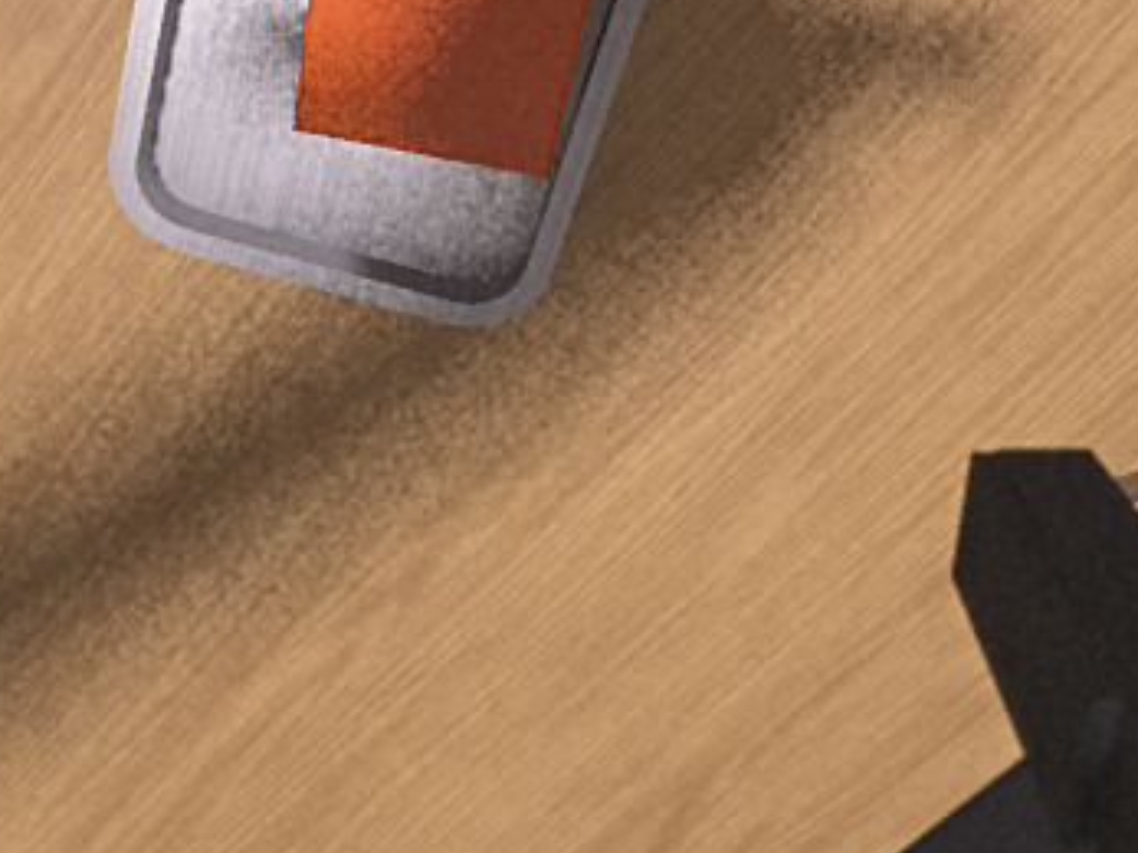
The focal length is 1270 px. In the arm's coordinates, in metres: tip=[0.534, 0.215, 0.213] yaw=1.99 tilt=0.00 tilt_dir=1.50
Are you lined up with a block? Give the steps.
Block: at (447, 1)
Spot straight below the gripper: (444, 23)
Gap right in the picture ≈ 0.001 m
Gap up in the picture ≈ 0.004 m
Picture right, in the arm's axes = (cos(yaw), sin(yaw)) = (cos(1.99), sin(1.99)) = (-0.407, 0.913)
Picture up, in the arm's axes = (-sin(yaw), cos(yaw)) = (-0.913, -0.407)
Move = gap right × picture right + gap up × picture up = 0.001 × (-0.407, 0.913) + 0.004 × (-0.913, -0.407) = (-0.004, -0.001) m
Target = tip + move = (0.534, 0.215) + (-0.004, -0.001) = (0.530, 0.214) m
Distance to move = √((-0.004)² + (-0.001)²) = 0.004 m
Lined up (within 0.02 m)? 0.004 < 0.02, so yes
